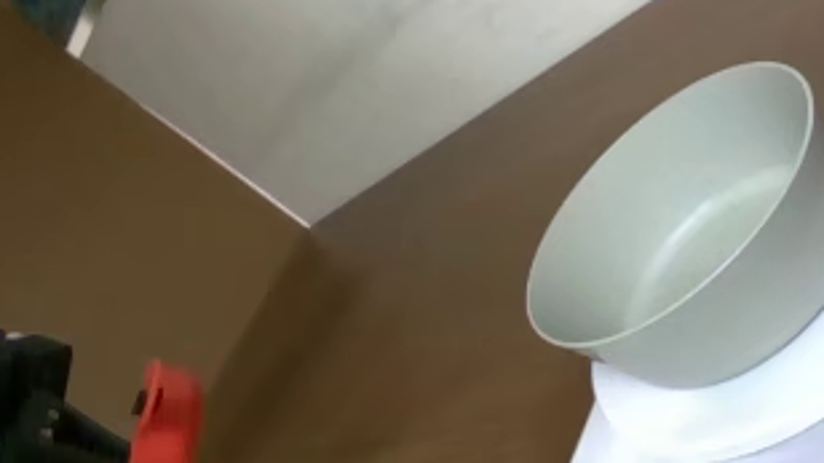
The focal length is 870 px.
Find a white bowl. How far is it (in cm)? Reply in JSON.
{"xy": [702, 236], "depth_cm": 34.2}
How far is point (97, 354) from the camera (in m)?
1.009
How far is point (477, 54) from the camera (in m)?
0.801
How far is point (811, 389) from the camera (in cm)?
26.1
